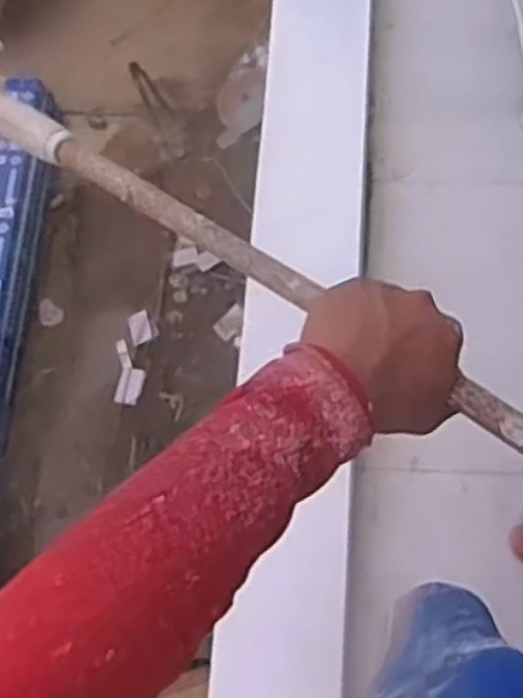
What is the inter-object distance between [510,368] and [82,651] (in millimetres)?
1219

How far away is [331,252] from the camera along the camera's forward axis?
1.418m

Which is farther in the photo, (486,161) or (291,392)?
(486,161)

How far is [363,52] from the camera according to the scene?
4.707ft

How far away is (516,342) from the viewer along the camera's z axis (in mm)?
1445

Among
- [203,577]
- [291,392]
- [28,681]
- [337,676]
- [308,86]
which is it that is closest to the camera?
[28,681]

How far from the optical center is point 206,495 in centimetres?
40.0

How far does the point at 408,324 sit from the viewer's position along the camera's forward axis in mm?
481

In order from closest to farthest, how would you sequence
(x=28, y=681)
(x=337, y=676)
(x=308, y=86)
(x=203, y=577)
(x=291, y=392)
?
(x=28, y=681) → (x=203, y=577) → (x=291, y=392) → (x=337, y=676) → (x=308, y=86)

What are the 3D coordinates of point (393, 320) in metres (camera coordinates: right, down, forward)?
(0.076, -0.016, 0.480)

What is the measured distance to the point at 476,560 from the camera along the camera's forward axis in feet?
4.433

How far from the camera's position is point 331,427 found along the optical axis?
1.438 feet

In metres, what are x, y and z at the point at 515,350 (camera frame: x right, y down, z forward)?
(0.442, 0.004, 1.448)

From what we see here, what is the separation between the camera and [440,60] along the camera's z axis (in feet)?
4.762

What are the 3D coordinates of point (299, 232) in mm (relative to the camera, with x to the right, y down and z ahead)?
(66, -198, 1427)

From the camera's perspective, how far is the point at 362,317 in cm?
48.0

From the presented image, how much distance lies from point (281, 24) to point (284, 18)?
0.042 ft

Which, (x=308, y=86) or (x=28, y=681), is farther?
(x=308, y=86)

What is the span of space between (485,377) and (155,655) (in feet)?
3.871

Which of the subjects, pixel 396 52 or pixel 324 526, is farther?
pixel 396 52

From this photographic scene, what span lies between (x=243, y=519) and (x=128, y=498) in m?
0.053

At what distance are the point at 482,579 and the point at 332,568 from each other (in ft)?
0.856

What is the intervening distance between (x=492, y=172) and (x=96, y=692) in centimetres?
125.9
